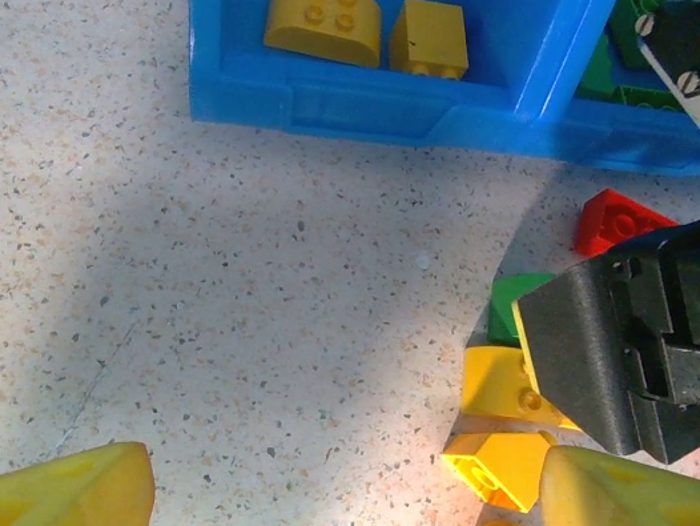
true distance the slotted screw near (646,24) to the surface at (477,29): 0.15 m
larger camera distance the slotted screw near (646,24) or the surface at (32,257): the surface at (32,257)
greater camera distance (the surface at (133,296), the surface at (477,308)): the surface at (477,308)
